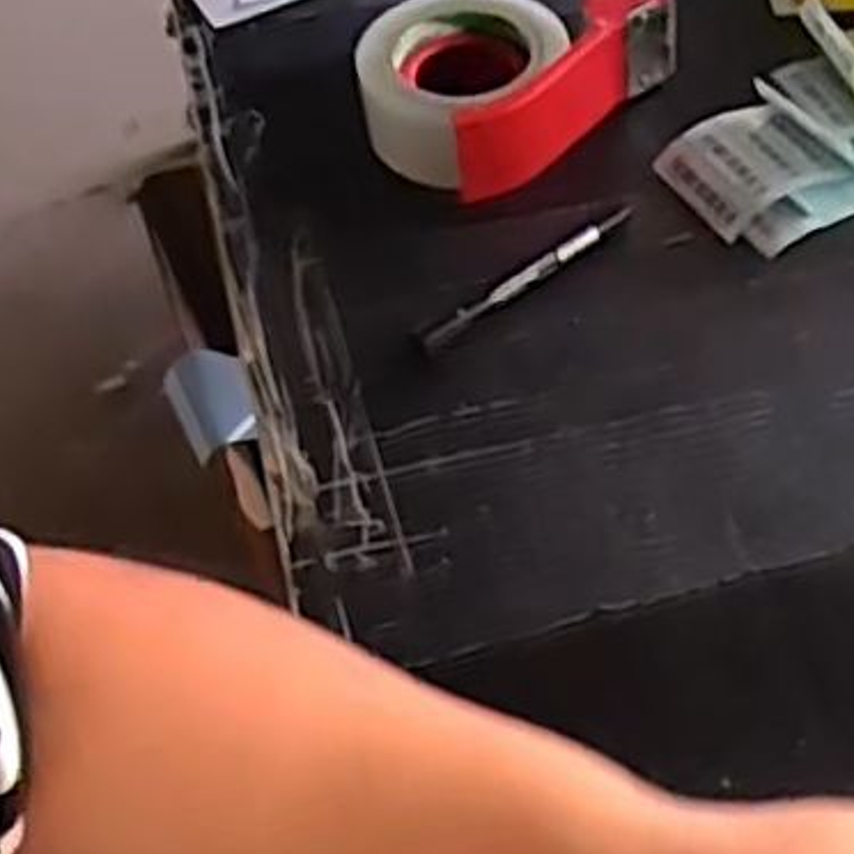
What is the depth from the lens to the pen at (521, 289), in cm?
70.4
